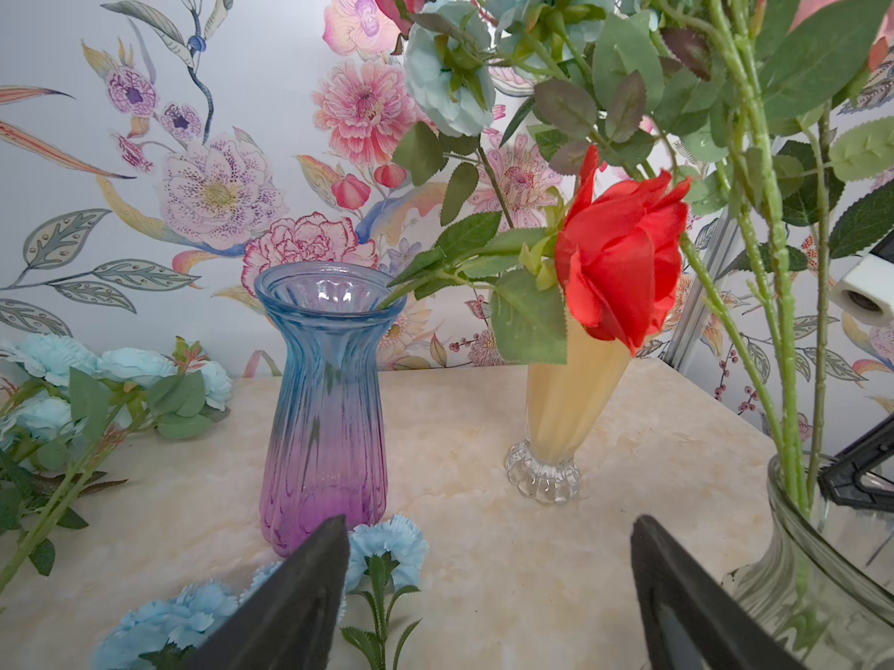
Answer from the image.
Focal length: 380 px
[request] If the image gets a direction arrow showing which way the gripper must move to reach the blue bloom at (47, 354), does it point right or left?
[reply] left
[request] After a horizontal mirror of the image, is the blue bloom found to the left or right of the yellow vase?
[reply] right
